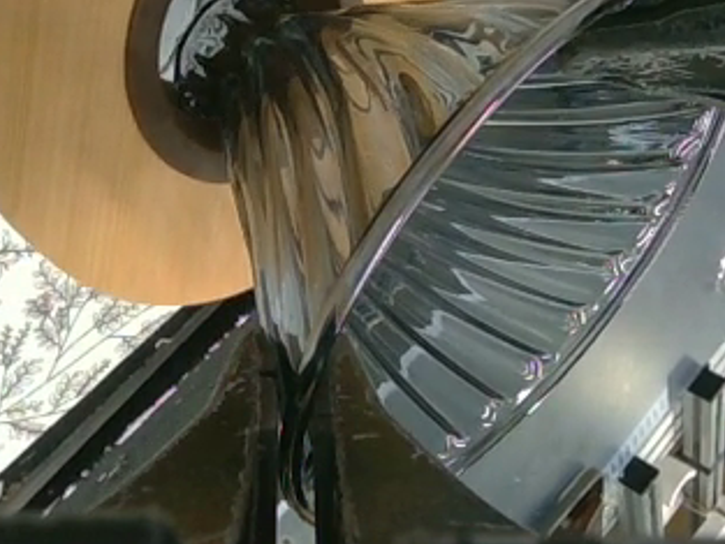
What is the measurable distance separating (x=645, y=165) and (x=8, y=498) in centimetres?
26.2

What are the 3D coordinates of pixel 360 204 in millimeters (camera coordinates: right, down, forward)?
(0, -9, 126)

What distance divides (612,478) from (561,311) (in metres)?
0.67

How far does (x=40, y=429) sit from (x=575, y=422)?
1.535 ft

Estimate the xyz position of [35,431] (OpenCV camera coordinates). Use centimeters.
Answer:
(-12.0, 5.9, 32.9)

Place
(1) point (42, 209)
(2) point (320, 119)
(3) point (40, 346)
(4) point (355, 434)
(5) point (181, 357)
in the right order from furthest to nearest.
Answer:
(5) point (181, 357) > (3) point (40, 346) > (1) point (42, 209) > (2) point (320, 119) > (4) point (355, 434)

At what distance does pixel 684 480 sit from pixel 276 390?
0.88 m

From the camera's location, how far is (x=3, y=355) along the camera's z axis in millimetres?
304

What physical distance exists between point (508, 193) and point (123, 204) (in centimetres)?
7.7

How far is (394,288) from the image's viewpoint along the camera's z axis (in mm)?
182

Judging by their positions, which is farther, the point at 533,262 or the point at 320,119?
the point at 533,262

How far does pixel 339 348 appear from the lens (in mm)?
123

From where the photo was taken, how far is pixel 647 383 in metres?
0.78

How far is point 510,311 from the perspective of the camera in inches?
7.53

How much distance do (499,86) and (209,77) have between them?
0.08 metres

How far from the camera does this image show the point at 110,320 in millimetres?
331

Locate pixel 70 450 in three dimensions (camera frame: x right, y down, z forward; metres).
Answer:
(-0.112, 0.068, 0.345)

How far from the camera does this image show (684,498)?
956 millimetres

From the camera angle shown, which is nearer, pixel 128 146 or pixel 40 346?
pixel 128 146

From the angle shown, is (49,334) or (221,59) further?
(49,334)

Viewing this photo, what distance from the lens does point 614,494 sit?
84.0 centimetres

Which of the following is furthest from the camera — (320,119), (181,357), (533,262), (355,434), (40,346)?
(181,357)

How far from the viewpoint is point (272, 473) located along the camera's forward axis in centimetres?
8.9
